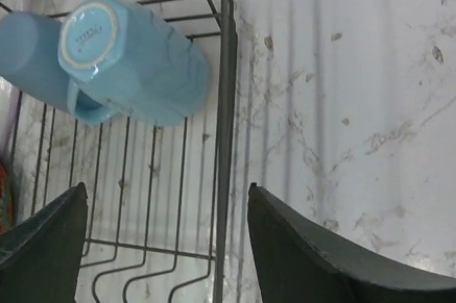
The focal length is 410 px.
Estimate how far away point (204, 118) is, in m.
0.374
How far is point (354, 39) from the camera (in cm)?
32.9
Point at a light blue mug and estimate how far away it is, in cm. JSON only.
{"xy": [124, 56], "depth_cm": 26.3}
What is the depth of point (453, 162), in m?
0.286
